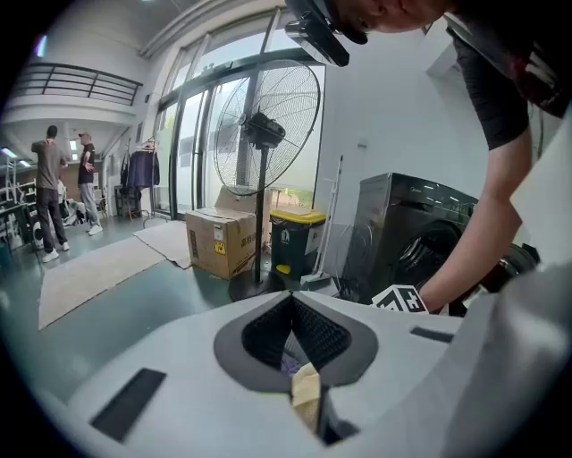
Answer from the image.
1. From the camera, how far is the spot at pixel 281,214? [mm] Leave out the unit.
980
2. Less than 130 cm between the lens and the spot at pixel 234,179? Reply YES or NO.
NO.
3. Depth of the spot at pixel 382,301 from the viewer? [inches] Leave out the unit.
7.8
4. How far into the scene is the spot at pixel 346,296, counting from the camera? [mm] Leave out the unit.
803
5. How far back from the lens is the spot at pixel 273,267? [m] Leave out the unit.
1.181
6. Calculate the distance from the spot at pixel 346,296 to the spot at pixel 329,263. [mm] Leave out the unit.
349
